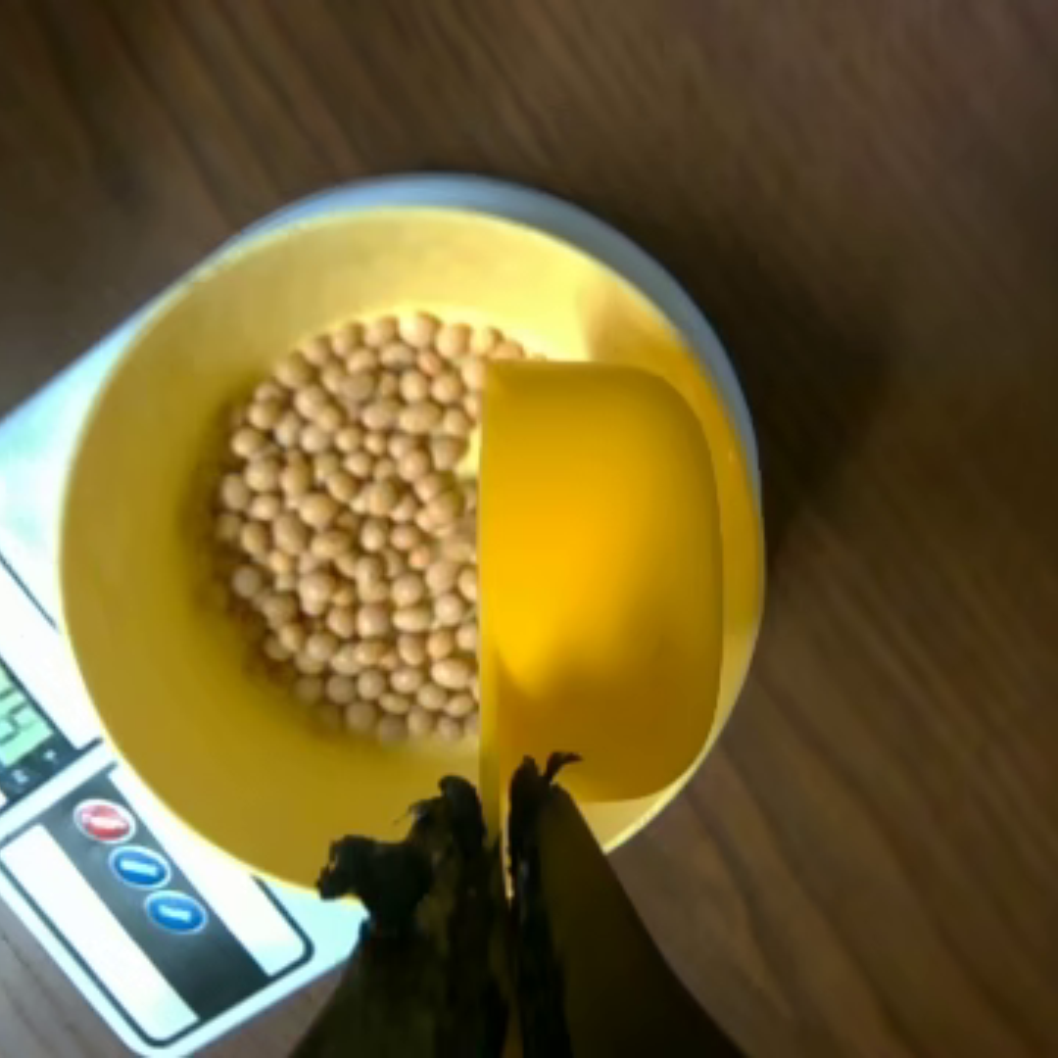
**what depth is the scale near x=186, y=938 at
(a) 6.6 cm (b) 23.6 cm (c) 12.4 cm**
b

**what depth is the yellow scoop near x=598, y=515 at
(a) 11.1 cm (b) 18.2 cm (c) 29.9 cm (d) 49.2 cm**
a

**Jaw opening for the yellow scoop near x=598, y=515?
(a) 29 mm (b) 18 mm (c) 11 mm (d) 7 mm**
a

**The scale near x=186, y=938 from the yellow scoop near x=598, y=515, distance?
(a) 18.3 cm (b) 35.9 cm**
a

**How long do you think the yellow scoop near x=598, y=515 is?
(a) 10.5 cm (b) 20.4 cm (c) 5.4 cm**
c

